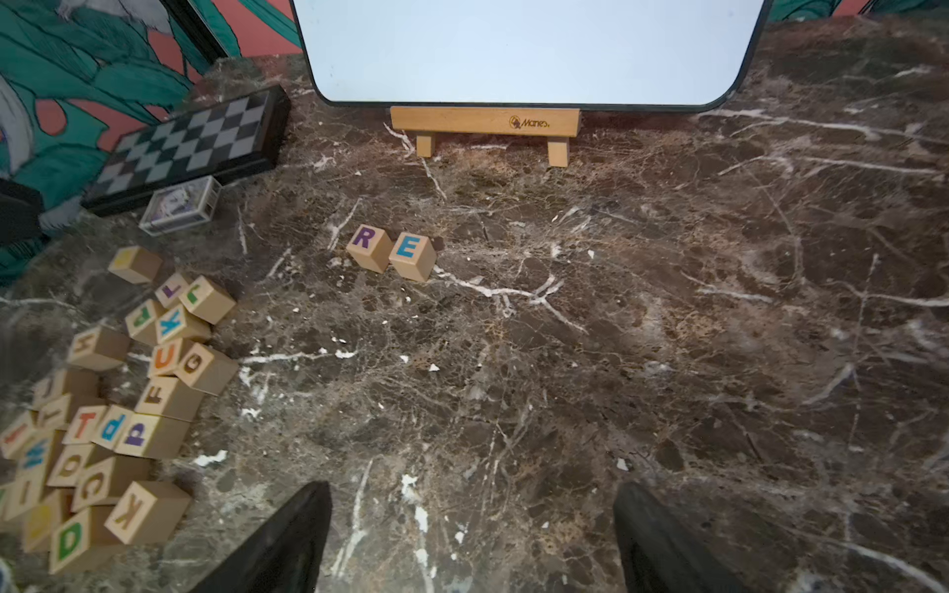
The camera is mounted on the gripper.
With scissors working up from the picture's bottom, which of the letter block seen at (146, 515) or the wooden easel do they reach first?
The letter block.
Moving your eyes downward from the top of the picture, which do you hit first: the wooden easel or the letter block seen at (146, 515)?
The wooden easel.
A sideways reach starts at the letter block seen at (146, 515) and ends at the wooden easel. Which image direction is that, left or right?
Right.
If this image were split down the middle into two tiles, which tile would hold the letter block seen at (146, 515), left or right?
Left.
